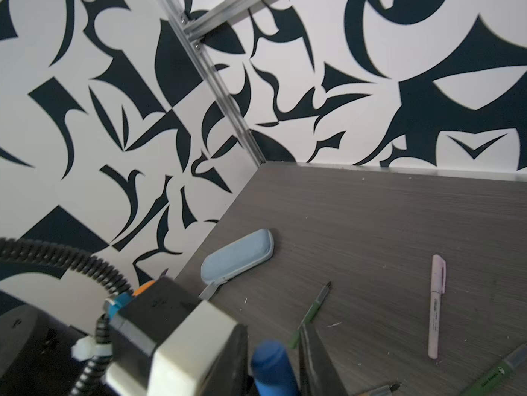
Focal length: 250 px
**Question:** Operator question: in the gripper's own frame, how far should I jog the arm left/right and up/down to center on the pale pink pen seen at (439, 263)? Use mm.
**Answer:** Right: 246 millimetres; down: 177 millimetres.

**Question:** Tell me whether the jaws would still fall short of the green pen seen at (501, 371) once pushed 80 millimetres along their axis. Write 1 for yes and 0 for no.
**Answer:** 1

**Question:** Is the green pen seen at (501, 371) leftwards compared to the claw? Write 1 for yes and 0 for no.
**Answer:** 0

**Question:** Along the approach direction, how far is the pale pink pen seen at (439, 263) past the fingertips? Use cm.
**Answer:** 23.9 centimetres.

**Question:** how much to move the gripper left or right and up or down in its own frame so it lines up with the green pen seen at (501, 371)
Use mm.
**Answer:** Right: 251 millimetres; down: 207 millimetres.

